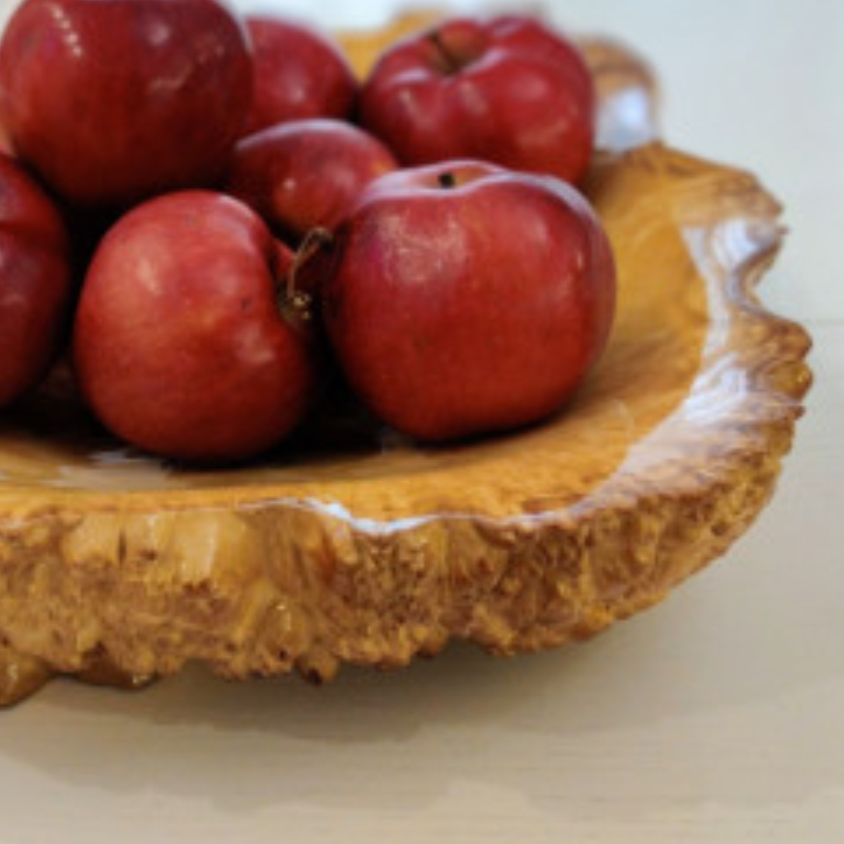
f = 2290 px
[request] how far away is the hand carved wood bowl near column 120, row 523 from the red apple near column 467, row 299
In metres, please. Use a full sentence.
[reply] A straight line from the red apple near column 467, row 299 to the hand carved wood bowl near column 120, row 523 would be 0.120 meters long.
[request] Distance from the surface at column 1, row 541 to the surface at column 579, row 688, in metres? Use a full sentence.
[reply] The distance from the surface at column 579, row 688 to the surface at column 1, row 541 is 0.178 meters.
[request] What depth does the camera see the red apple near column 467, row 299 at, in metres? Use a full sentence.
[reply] Seen from the camera, the red apple near column 467, row 299 lies at a depth of 0.602 meters.
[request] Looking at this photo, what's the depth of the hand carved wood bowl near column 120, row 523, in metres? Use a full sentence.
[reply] The hand carved wood bowl near column 120, row 523 appears at a camera distance of 0.543 meters.
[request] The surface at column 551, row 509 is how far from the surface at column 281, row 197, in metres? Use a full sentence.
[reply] Measured point to point, the surface at column 281, row 197 and the surface at column 551, row 509 are 0.161 meters apart.
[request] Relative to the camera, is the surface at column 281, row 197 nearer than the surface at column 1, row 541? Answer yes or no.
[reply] No.
